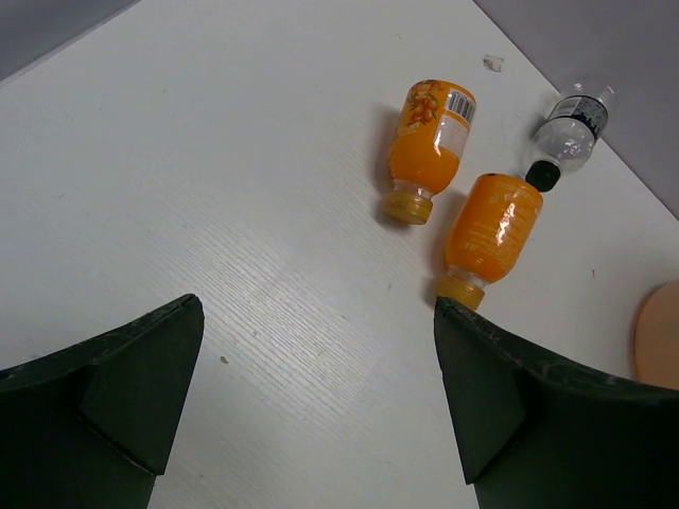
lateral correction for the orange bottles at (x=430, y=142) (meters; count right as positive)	+0.086
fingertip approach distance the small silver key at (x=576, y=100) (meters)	not visible
